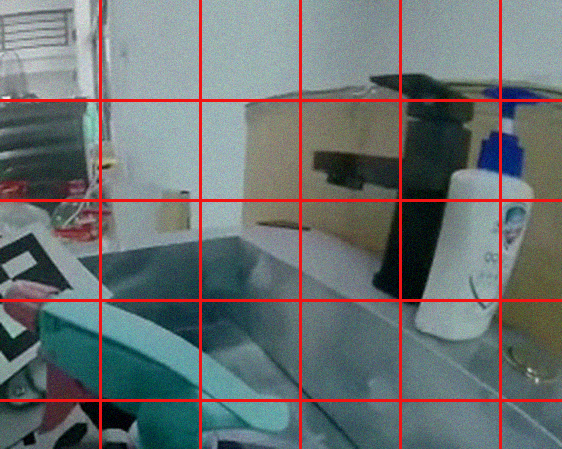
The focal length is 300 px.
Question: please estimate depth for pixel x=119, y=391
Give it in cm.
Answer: 6.7

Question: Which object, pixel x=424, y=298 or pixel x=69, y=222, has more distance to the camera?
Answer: pixel x=69, y=222

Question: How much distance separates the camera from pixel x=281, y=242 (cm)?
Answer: 39.6

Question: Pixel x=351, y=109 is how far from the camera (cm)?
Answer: 43.3

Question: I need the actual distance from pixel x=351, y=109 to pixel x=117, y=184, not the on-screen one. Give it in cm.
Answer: 89.3

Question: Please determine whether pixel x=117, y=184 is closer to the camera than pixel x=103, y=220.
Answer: No.

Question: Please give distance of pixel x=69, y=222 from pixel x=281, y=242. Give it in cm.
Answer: 84.5

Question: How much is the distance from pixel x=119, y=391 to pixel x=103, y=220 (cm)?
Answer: 89.7

